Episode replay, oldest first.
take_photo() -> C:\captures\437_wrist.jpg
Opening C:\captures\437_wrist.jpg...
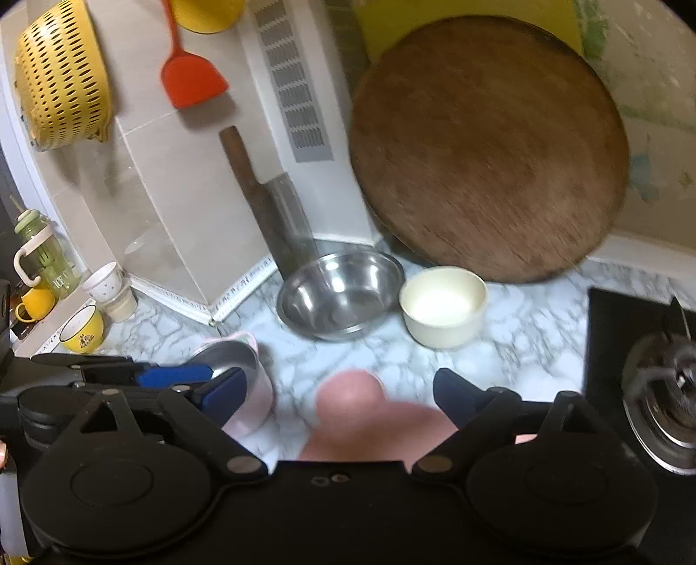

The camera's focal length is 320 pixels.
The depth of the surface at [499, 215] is 0.383 metres.
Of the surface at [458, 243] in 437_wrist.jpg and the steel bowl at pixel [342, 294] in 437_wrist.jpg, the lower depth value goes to the surface at [458, 243] in 437_wrist.jpg.
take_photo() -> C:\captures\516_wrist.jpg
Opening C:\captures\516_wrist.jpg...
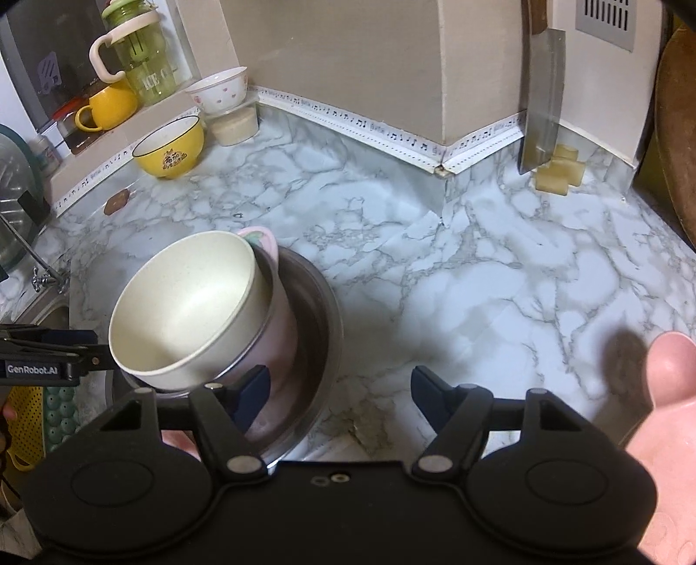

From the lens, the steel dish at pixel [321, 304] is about 0.207 metres away.
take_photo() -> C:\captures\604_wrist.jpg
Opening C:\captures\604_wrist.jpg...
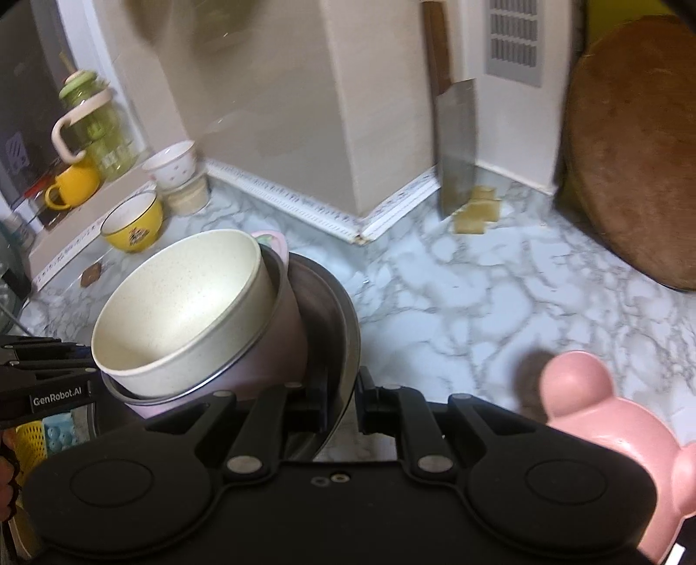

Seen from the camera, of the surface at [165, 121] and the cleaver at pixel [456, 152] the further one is the surface at [165, 121].
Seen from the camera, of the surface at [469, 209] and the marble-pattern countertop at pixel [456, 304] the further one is the surface at [469, 209].
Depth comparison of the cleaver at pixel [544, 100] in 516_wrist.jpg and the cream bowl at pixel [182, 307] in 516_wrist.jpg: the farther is the cleaver.
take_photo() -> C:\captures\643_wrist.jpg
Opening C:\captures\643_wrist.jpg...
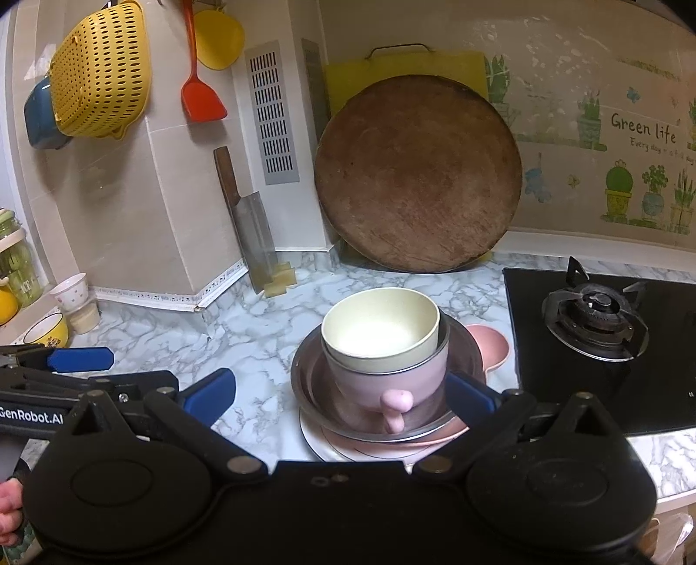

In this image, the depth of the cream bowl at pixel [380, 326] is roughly 0.346 metres.
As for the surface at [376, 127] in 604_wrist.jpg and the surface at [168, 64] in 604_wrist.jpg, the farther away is the surface at [168, 64] in 604_wrist.jpg.
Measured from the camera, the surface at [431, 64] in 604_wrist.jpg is 0.285 metres away.
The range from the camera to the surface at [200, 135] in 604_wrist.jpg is 0.522 metres.
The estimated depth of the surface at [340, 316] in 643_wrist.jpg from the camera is 0.333 metres.
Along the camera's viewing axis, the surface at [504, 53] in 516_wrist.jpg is 0.224 metres out.
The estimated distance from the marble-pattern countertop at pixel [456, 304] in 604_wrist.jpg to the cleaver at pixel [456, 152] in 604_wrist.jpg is 0.209 metres.
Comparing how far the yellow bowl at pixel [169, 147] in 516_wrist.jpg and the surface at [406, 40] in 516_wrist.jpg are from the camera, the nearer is the surface at [406, 40] in 516_wrist.jpg.
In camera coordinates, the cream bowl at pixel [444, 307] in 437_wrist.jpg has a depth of 0.443 metres.
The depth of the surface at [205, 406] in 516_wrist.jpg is 0.079 metres.
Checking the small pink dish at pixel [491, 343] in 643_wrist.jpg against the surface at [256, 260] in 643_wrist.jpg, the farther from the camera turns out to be the surface at [256, 260] in 643_wrist.jpg.
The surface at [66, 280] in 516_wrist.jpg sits 0.393 metres from the camera.
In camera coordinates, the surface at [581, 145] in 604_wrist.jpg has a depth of 0.288 metres.
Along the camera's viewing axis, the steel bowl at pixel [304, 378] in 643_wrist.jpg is 0.321 metres out.
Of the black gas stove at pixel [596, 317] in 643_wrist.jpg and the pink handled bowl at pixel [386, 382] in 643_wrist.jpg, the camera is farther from the black gas stove.
